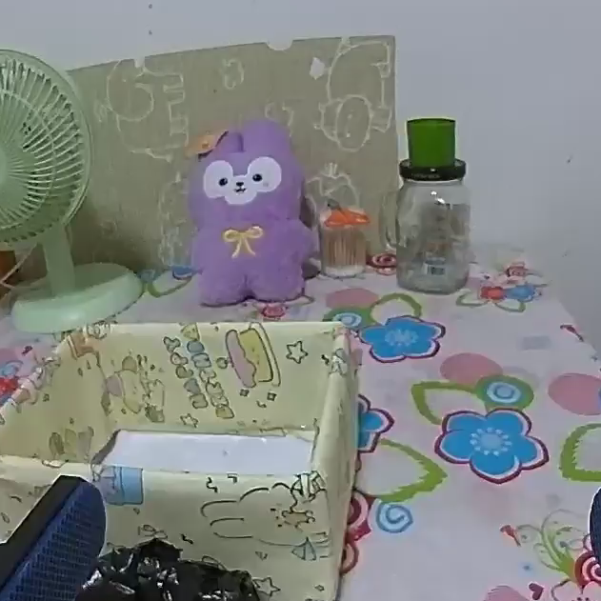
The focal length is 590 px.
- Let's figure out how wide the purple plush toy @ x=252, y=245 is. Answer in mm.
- I'd estimate 124 millimetres.
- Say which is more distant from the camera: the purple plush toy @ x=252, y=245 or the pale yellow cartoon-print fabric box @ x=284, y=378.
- Looks like the purple plush toy.
